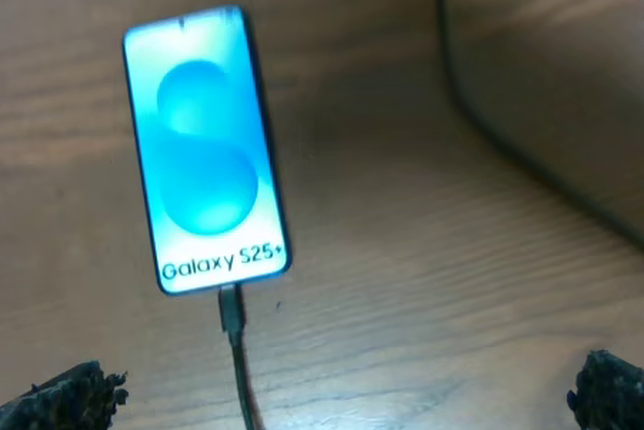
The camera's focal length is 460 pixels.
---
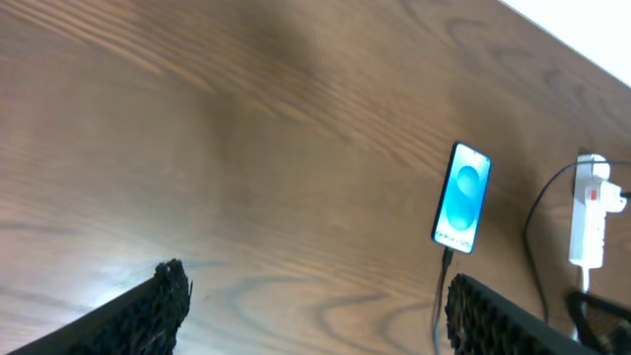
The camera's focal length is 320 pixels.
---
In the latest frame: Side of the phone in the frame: right.
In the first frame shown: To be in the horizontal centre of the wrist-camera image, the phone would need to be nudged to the right.
